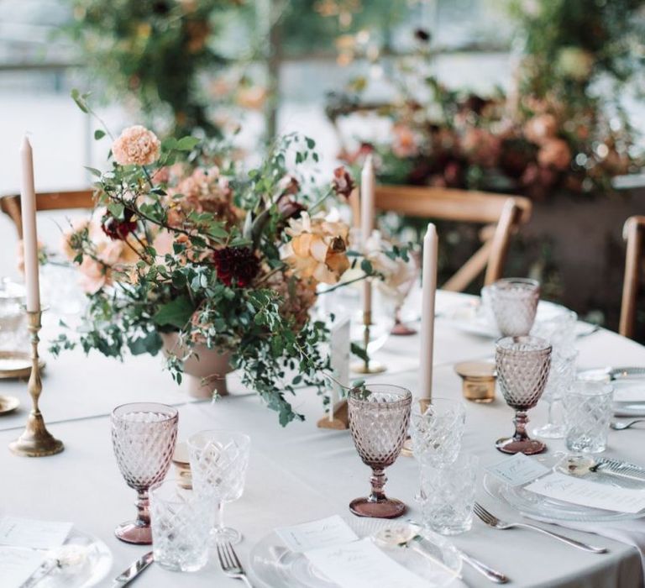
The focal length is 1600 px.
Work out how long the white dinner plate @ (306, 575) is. 0.24 m
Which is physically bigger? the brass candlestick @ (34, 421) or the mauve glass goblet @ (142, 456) The brass candlestick
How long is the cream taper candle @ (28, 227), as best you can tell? 0.23 m
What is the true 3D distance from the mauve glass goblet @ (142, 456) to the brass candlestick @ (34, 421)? 0.32 m
